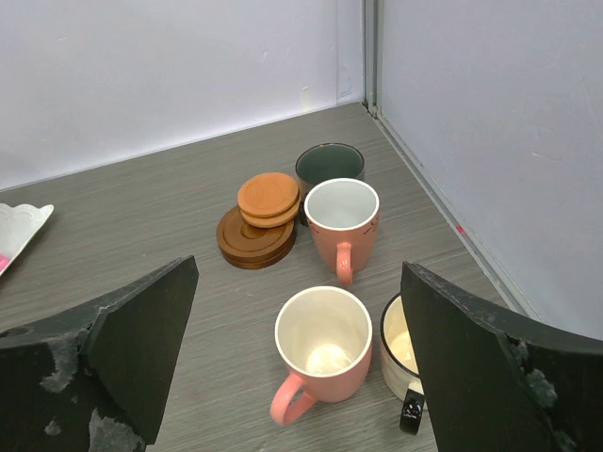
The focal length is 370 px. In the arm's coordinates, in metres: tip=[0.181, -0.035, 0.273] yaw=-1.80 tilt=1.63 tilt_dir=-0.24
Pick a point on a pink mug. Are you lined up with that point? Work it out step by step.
Pink mug: pixel (323, 330)
Spot straight below the gripper: (345, 439)
Gap right in the picture ≈ -0.011 m
Gap up in the picture ≈ 0.085 m
Picture right, in the arm's axes = (cos(yaw), sin(yaw)) = (cos(-1.80), sin(-1.80)) = (-0.227, -0.974)
Picture up, in the arm's axes = (-sin(yaw), cos(yaw)) = (0.974, -0.227)
Move = gap right × picture right + gap up × picture up = -0.011 × (-0.227, -0.974) + 0.085 × (0.974, -0.227) = (0.085, -0.009) m
New position = tip + move = (0.181, -0.035) + (0.085, -0.009) = (0.266, -0.044) m
Length of the move = √(0.085² + (-0.009)²) = 0.085 m
Lined up (within 0.02 m)? 0.085 ≥ 0.02, so no
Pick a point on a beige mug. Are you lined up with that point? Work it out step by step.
Beige mug: pixel (399, 363)
Spot straight below the gripper: (345, 439)
Gap right in the picture ≈ 0.054 m
Gap up in the picture ≈ 0.038 m
Picture right, in the arm's axes = (cos(yaw), sin(yaw)) = (cos(-1.80), sin(-1.80)) = (-0.227, -0.974)
Picture up, in the arm's axes = (-sin(yaw), cos(yaw)) = (0.974, -0.227)
Move = gap right × picture right + gap up × picture up = 0.054 × (-0.227, -0.974) + 0.038 × (0.974, -0.227) = (0.025, -0.061) m
New position = tip + move = (0.181, -0.035) + (0.025, -0.061) = (0.206, -0.096) m
Length of the move = √(0.025² + (-0.061)²) = 0.066 m
Lined up (within 0.02 m)? 0.066 ≥ 0.02, so no
